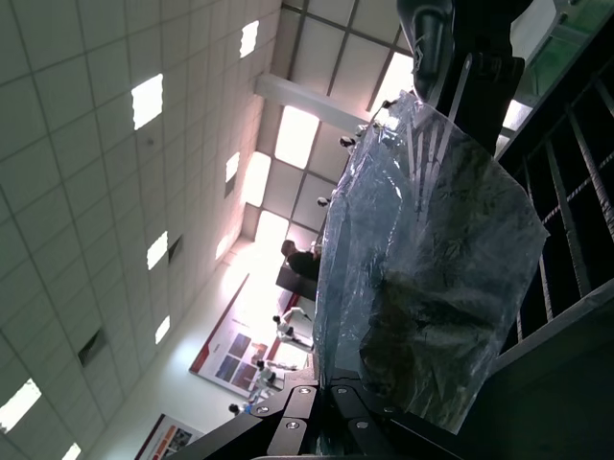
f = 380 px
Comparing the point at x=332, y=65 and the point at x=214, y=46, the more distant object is the point at x=332, y=65.
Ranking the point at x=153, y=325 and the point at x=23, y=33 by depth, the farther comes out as the point at x=153, y=325.
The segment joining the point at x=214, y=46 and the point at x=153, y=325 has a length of 16.9 feet.
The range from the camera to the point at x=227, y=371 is 26.2 feet.
